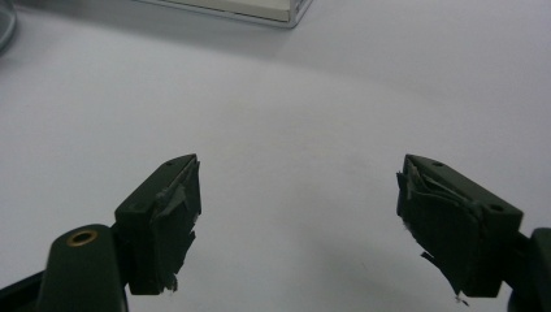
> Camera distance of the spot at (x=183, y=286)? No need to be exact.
13 centimetres
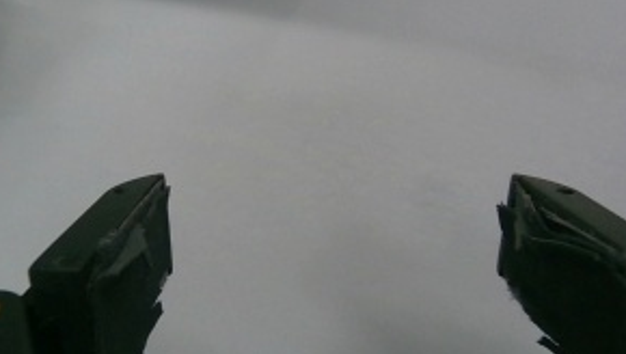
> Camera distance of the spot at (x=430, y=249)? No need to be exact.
15 centimetres
